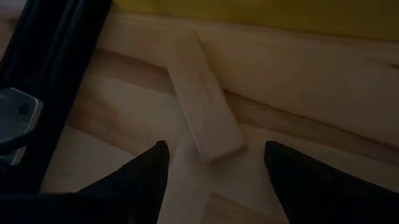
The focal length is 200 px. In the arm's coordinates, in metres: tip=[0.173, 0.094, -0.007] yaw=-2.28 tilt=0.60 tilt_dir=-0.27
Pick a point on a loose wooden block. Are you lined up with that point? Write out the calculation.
Loose wooden block: pixel (205, 106)
Where the gripper would land if lowered straight down: (219, 148)
Offset right in the picture ≈ -0.007 m
Offset up in the picture ≈ 0.023 m
Picture right, in the arm's axes = (cos(yaw), sin(yaw)) = (cos(-2.28), sin(-2.28)) = (-0.651, -0.759)
Picture up, in the arm's axes = (-sin(yaw), cos(yaw)) = (0.759, -0.651)
Move = offset right × picture right + offset up × picture up = -0.007 × (-0.651, -0.759) + 0.023 × (0.759, -0.651) = (0.022, -0.010) m
Goal = tip + move = (0.173, 0.094) + (0.022, -0.010) = (0.195, 0.084) m
Length of the move = √(0.022² + (-0.010)²) = 0.024 m
Lined up (within 0.02 m)? 0.024 ≥ 0.02, so no
